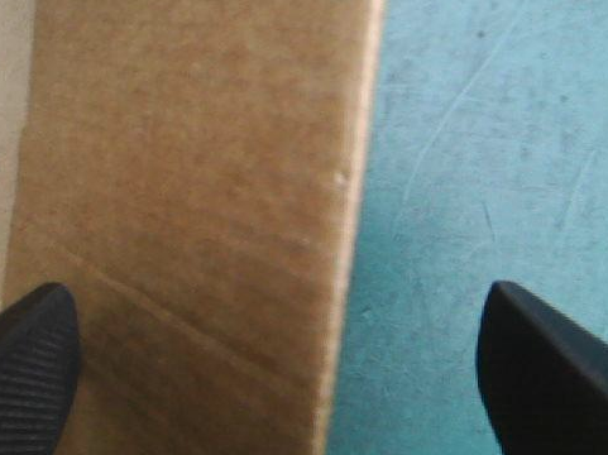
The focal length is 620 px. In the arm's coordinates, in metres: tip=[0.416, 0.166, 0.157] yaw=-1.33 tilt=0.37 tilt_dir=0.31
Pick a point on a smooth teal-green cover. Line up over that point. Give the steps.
Smooth teal-green cover: at (520, 167)
Where the gripper would land: (274, 326)
Error right in the image ≈ 0.074 m
Error up in the image ≈ 0.033 m
Image right, in the arm's axes = (cos(yaw), sin(yaw)) = (cos(-1.33), sin(-1.33)) = (0.238, -0.971)
Image up, in the arm's axes = (-sin(yaw), cos(yaw)) = (0.971, 0.238)
Move = error right × image right + error up × image up = 0.074 × (0.238, -0.971) + 0.033 × (0.971, 0.238) = (0.050, -0.064) m
New position = tip + move = (0.416, 0.166) + (0.050, -0.064) = (0.466, 0.102) m
Distance to move = √(0.050² + (-0.064)²) = 0.081 m
Lined up already (within 0.02 m)? 0.081 ≥ 0.02, so no
